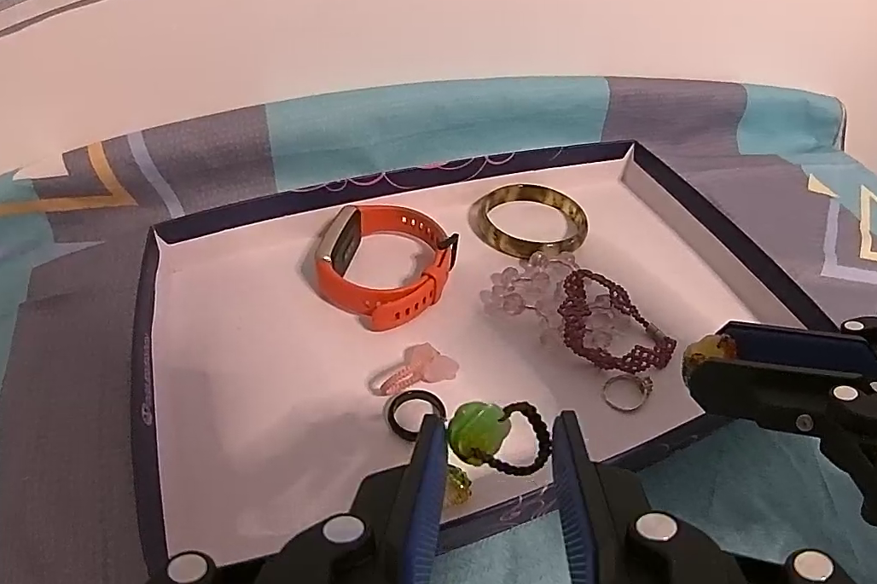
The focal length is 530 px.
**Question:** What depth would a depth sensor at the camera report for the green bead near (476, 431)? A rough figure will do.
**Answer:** 12 cm.

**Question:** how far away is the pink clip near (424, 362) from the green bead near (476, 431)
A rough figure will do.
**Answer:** 9 cm.

